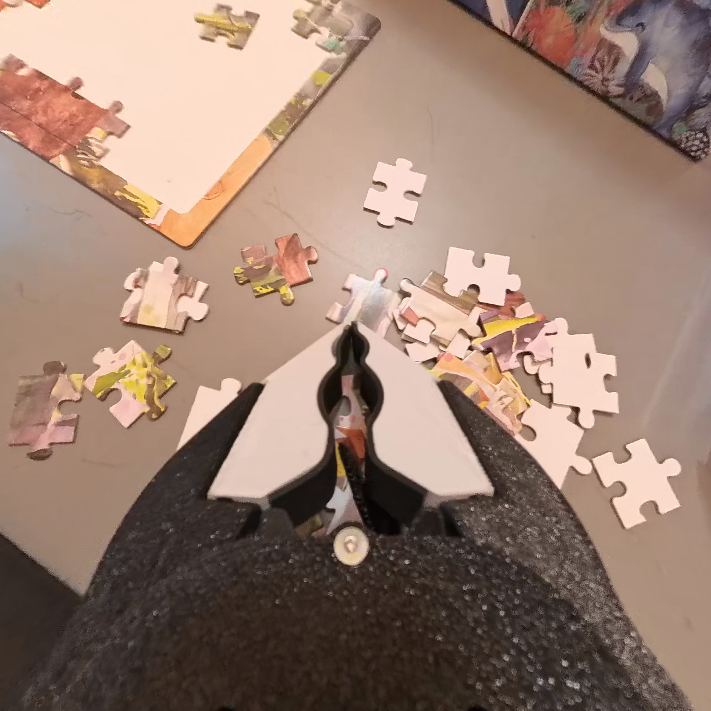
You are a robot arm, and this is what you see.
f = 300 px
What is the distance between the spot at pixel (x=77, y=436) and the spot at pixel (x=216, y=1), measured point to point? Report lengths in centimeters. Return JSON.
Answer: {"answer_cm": 30.1}
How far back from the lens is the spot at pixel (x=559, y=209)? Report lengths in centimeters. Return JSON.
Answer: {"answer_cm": 18.5}
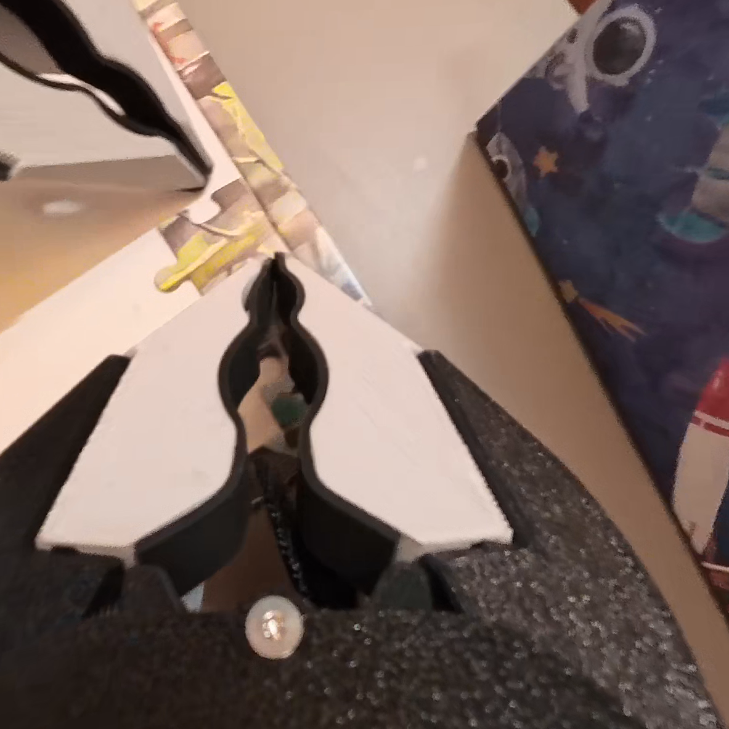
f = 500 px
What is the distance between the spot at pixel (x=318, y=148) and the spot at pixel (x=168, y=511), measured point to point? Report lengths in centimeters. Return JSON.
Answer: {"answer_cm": 13.2}
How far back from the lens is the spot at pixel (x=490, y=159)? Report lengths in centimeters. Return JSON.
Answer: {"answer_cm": 16.9}
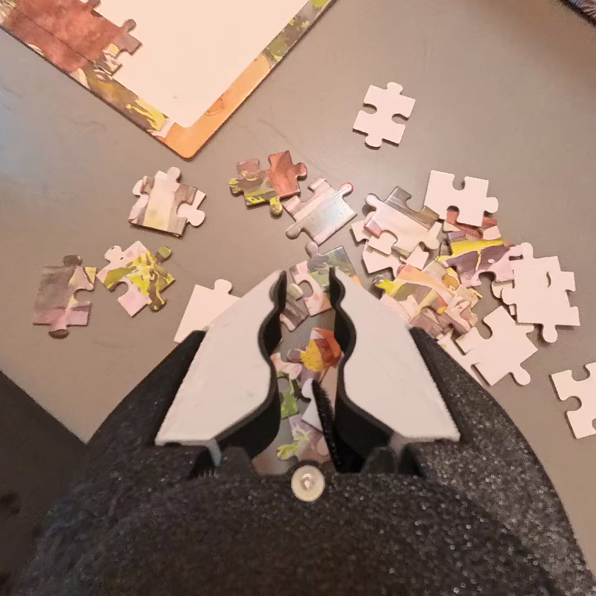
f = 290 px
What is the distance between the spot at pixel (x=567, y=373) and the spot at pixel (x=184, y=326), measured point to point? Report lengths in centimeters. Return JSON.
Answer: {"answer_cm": 21.3}
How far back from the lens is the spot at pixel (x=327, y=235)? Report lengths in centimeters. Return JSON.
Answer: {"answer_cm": 17.0}
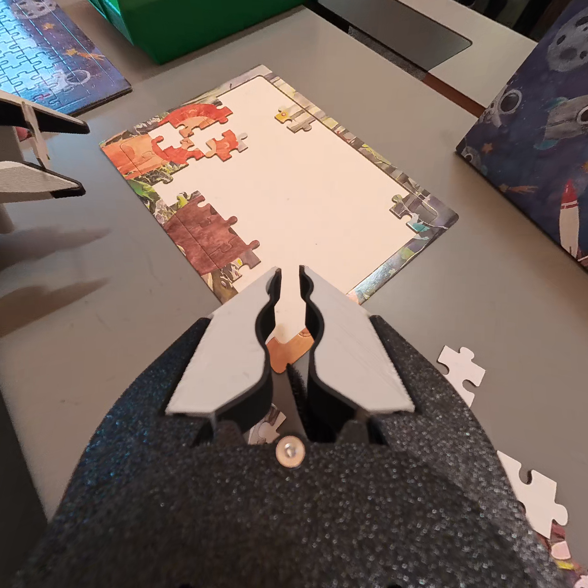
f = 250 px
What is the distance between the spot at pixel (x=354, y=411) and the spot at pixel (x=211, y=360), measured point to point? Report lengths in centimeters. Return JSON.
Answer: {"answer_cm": 4.5}
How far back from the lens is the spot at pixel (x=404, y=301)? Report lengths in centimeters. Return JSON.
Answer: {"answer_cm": 19.9}
